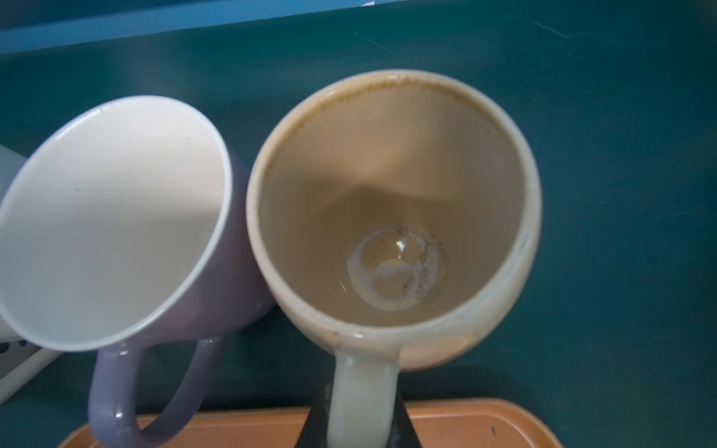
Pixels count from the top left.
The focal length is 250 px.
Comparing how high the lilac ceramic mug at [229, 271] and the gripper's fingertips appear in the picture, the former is higher.
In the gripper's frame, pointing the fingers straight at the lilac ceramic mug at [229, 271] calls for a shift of 44 mm to the left and 39 mm up.
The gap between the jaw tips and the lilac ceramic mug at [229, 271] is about 61 mm.
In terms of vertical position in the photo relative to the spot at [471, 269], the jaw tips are further down.
